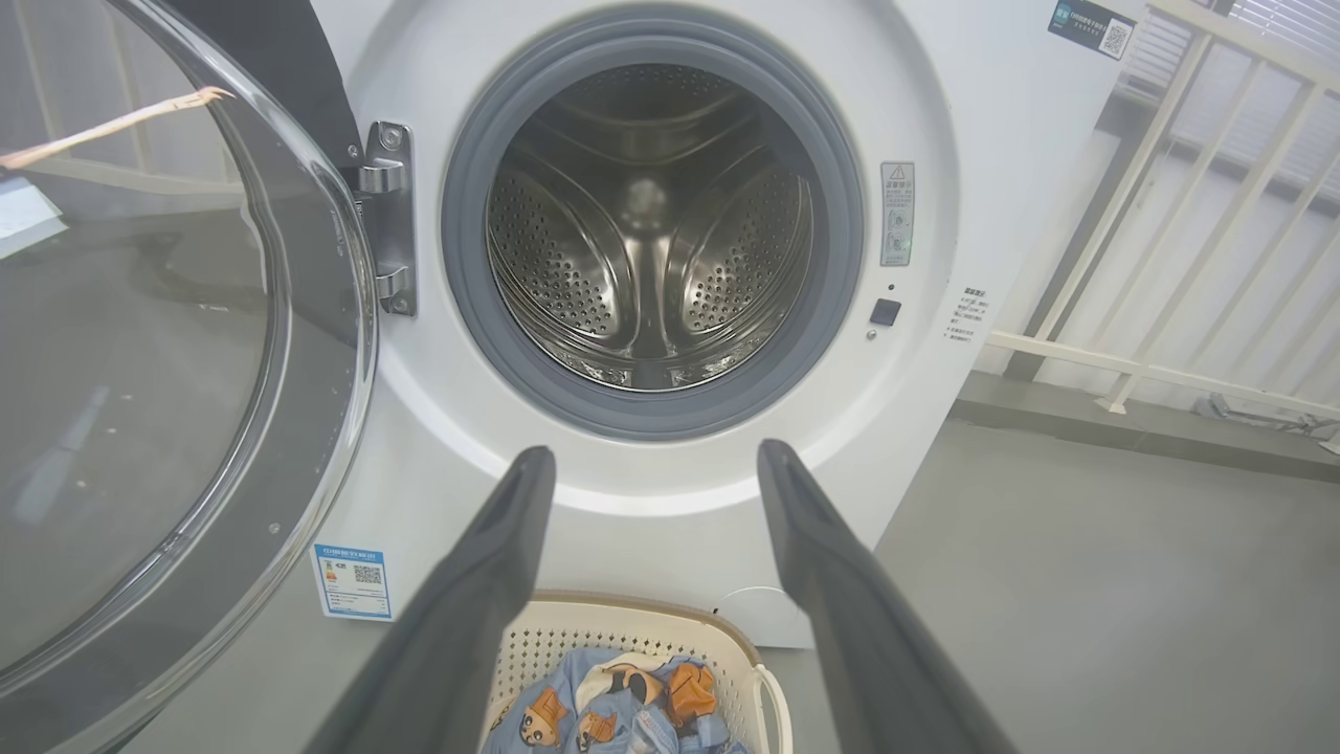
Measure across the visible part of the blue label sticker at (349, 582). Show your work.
Physical size ~ 6.9 cm
Edges: (318, 582), (386, 582)
Size in the image = 386 - 318 = 68 px
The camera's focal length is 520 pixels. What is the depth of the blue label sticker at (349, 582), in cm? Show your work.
Distance = focal length * physical size / size in the image = 520 * 6.9 / 68 = 52.8 cm
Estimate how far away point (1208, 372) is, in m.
1.327
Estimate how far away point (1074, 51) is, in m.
0.327
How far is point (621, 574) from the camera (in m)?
0.531
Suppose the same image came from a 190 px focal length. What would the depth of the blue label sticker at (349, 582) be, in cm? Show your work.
Distance = focal length * physical size / size in the image = 190 * 6.9 / 68 = 19.3 cm
